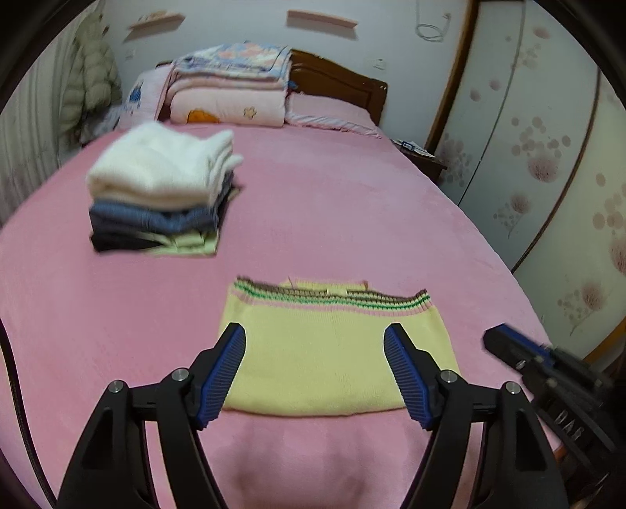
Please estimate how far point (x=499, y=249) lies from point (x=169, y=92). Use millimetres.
A straight line from point (x=499, y=249) to point (x=169, y=92) would be 2108 mm long.
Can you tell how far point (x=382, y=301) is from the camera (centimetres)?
From where the picture was taken, point (x=382, y=301) is about 37 cm away.
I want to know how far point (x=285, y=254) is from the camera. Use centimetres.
Relative to the camera, point (x=285, y=254) sits at a depth of 43 cm.
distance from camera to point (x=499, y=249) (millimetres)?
From the viewpoint of this photo, point (x=499, y=249) is 1176 mm away.
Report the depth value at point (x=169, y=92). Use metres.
The estimated depth of point (x=169, y=92) from the camera is 0.85 m.
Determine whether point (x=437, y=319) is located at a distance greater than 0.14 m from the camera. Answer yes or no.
yes
